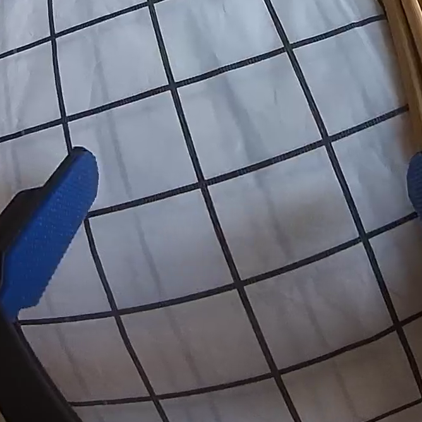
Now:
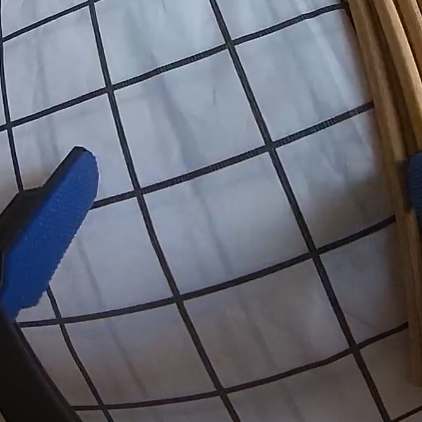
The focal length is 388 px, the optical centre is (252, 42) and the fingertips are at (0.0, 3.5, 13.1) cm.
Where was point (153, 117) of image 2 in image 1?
[217, 113]
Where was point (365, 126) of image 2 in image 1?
[407, 124]
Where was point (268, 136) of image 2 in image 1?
[324, 131]
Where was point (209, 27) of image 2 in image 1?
[268, 31]
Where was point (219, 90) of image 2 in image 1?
[279, 89]
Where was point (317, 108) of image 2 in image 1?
[367, 107]
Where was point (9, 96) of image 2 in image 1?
[64, 91]
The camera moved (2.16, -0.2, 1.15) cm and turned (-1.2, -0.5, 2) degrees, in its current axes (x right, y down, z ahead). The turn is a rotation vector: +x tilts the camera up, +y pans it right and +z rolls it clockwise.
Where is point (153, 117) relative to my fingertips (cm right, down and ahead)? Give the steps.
Match in image 1: (217, 113)
Lens distortion: small
With the camera's turn undone = (217, 113) rotated by (1.2, 0.5, -2) degrees = (223, 106)
Shift in x = 223 - 153 = 70 px
Pixels from centre = 223 - 252 = -29 px
Depth = (focal length * move right - pixels from centre * move ahead) / shift = (388 * 2.16 - (-29) * 1.15) / 70 = (838.08 - (-33.35)) / 70 = 871.43 / 70 = 12.4 cm
Right of the camera: about -3.3 cm
Down from the camera: about 2.5 cm
From the fingertips = (right, down, depth) - fingertips = (-3.3, 2.5, 12.4) - (0.0, 3.5, 13.1) = (-3.3, -1.0, -0.7) cm
Between the fingers? maybe
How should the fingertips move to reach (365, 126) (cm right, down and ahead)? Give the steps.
Match in image 1: (407, 124)
Lens distortion: too large to triangulate
Estimated depth: about 11.7 cm
Right of the camera: about 3.6 cm
Down from the camera: about 2.6 cm
From the fingertips = (right, down, depth) - fingertips = (3.6, 2.6, 11.7) - (0.0, 3.5, 13.1) = (3.6, -0.9, -1.4) cm
Between the fingers? maybe
